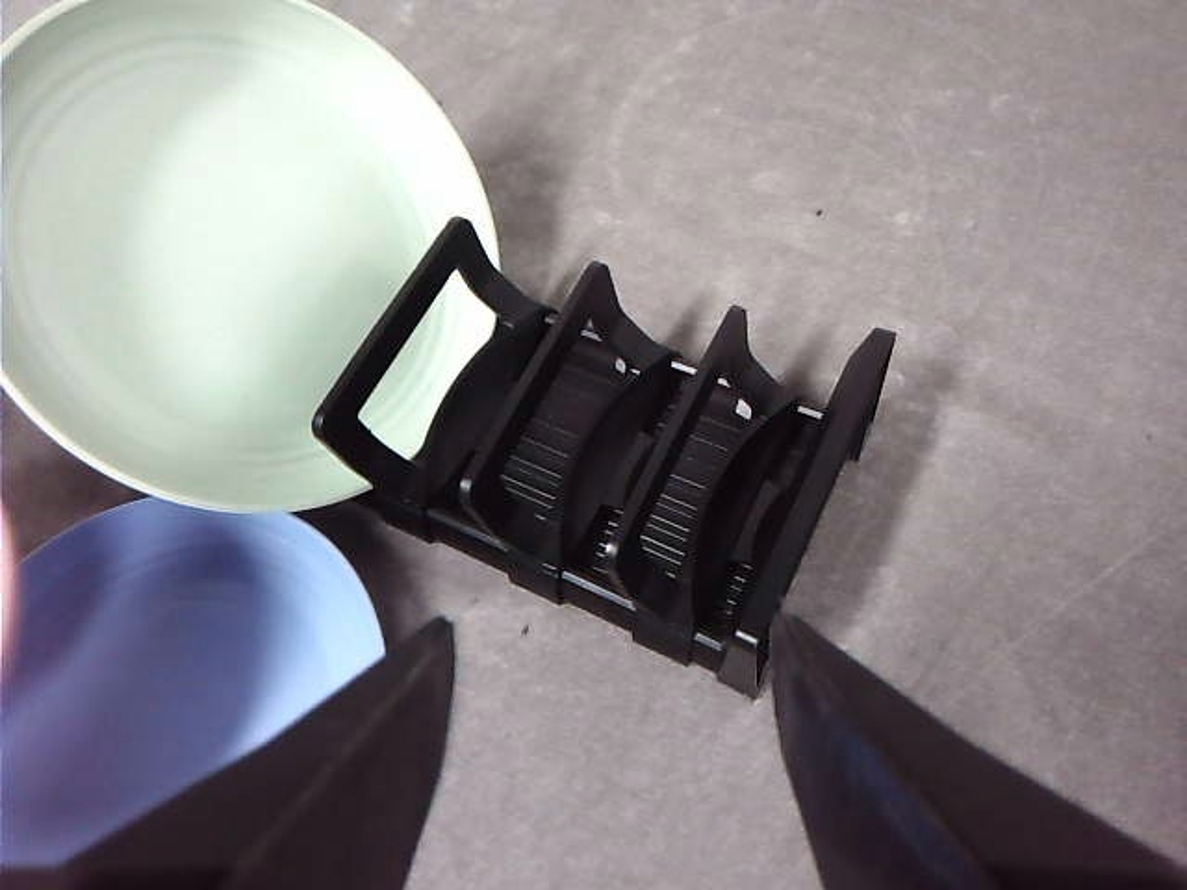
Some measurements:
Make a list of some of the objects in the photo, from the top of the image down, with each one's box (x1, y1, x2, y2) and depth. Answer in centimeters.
- light green plate: [2, 0, 495, 512], 32.5 cm
- black dish rack: [313, 219, 894, 695], 34.0 cm
- blue plate: [0, 499, 384, 866], 34.9 cm

